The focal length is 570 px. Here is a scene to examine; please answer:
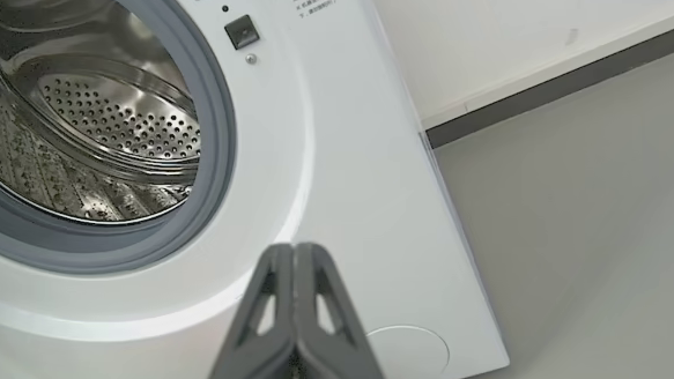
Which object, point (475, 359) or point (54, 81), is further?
point (54, 81)

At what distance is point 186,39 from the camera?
46.6 cm

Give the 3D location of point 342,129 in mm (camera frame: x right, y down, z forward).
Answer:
(3, -51, 491)

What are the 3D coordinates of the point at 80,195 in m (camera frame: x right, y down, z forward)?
(-0.400, 0.008, 0.855)

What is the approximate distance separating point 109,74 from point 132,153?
13.4 centimetres

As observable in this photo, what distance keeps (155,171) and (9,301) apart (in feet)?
1.168

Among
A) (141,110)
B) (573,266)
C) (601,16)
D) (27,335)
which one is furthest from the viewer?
(601,16)

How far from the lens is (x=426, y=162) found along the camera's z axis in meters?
0.512

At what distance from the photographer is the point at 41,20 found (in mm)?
827

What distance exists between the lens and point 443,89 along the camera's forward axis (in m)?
1.119

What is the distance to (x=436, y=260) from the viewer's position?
56.7cm

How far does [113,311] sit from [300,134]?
0.997 ft

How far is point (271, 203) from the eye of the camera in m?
0.547

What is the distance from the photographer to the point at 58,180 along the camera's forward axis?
855 millimetres

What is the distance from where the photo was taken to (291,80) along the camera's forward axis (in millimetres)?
485

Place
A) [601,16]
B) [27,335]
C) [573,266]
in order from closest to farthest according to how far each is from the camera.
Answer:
1. [27,335]
2. [573,266]
3. [601,16]

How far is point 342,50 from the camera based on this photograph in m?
0.456

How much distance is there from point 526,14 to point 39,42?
809 mm

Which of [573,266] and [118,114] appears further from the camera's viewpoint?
[118,114]

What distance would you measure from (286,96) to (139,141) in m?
0.512

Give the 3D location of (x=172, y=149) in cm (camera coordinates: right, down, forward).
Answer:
(-27.3, -6.7, 93.0)

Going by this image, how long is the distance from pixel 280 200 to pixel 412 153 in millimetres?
132

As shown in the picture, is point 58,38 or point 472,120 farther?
point 472,120
